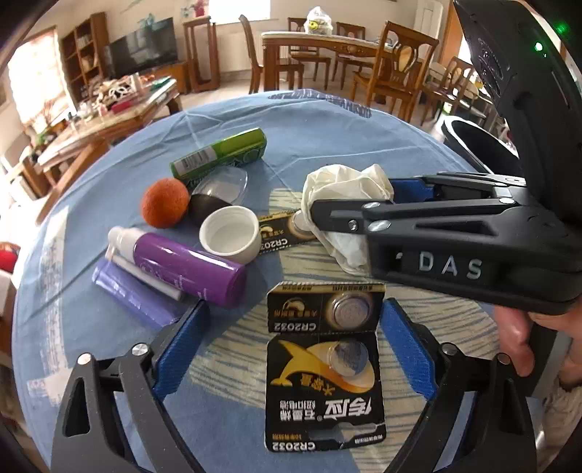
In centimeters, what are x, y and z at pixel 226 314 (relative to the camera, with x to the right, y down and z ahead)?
(-3.9, 4.2, 12.8)

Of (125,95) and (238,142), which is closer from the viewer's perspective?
(238,142)

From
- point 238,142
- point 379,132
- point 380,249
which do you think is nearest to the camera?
point 380,249

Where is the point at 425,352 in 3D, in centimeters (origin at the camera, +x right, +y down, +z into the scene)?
(5.1, 4.1, 6.7)

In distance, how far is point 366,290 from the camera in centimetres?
10.5

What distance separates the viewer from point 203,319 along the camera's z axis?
10.4cm

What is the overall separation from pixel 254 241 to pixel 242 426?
0.112 m

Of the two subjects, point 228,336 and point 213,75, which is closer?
point 228,336

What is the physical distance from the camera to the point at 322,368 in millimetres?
104

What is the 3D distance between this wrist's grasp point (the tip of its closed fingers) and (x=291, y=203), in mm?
81

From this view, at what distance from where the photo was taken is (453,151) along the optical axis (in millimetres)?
243

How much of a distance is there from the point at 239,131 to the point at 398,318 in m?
0.248

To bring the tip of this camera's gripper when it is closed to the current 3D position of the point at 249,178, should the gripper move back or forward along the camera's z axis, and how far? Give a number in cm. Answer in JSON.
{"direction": "forward", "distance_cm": 6.0}

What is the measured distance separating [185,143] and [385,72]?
181.5cm

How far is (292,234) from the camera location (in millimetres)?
160

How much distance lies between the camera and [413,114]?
2.033 m

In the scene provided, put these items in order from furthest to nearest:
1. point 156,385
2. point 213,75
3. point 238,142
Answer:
1. point 213,75
2. point 238,142
3. point 156,385

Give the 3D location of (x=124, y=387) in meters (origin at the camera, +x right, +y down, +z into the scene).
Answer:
(-0.055, 0.047, 0.047)

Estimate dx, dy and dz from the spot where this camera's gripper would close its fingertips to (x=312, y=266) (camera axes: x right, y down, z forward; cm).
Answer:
(1.4, -2.0, 1.8)

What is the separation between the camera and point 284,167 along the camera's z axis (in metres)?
0.202

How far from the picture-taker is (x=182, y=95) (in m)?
2.212

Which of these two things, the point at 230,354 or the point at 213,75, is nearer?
the point at 230,354

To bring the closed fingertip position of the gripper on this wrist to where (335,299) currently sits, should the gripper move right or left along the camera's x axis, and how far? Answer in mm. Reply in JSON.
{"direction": "right", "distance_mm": 22}

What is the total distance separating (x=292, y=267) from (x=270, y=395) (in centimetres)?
8.1

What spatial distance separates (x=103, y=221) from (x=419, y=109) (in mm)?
3155

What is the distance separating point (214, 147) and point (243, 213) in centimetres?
7.0

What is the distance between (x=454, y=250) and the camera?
0.067 metres
